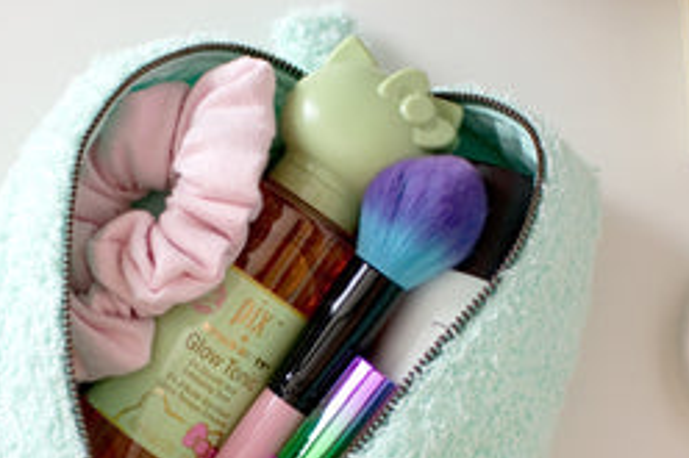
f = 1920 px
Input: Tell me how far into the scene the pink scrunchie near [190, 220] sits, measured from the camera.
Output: 58.6 centimeters
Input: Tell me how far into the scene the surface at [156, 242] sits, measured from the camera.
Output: 58.5 centimeters
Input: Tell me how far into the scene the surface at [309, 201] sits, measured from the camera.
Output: 59.7 centimeters
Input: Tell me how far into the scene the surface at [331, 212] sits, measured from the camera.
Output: 59.8 centimeters
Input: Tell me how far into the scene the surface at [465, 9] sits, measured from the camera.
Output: 64.9 centimeters
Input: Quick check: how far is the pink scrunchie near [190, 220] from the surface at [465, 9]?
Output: 13.2 centimeters
